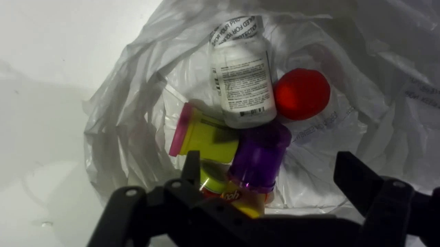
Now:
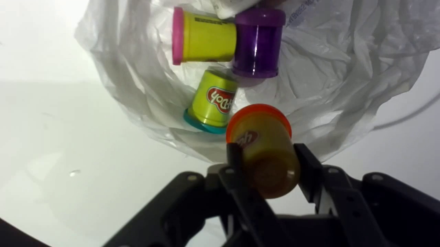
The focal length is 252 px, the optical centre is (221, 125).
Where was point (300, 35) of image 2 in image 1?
[304, 152]
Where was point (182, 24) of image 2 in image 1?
[187, 123]
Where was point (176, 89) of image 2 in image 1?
[168, 169]
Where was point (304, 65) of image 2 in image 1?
[302, 180]
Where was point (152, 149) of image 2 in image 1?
hidden
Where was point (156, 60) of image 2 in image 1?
[155, 139]
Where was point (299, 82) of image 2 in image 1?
[294, 196]
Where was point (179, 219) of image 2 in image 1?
on the gripper
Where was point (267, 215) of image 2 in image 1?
on the gripper
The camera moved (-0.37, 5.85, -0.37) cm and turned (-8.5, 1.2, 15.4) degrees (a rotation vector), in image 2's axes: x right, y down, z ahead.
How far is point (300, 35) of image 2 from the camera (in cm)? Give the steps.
Match in image 1: (304, 152)
Lens distortion: small
With the camera's turn undone = (304, 152) rotated by (8.5, -1.2, -15.4) degrees = (298, 93)
Shift in y = 93 - 35 = 58 px
Pixels from centre = 93 - 125 = -32 px
Depth = (focal length * move down - pixels from centre * move ahead) / shift = (252 * 5.85 - (-32) * (-0.37)) / 58 = (1474.2 - 11.84) / 58 = 1462.36 / 58 = 25.2 cm
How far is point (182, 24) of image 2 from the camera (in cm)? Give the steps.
Match in image 1: (187, 123)
Lens distortion: small
With the camera's turn undone = (187, 123) rotated by (8.5, -1.2, -15.4) degrees = (177, 96)
Shift in y = 96 - 24 = 72 px
Pixels from centre = 96 - 125 = -29 px
Depth = (focal length * move down - pixels from centre * move ahead) / shift = (252 * 5.85 - (-29) * (-0.37)) / 72 = (1474.2 - 10.73) / 72 = 1463.47 / 72 = 20.3 cm
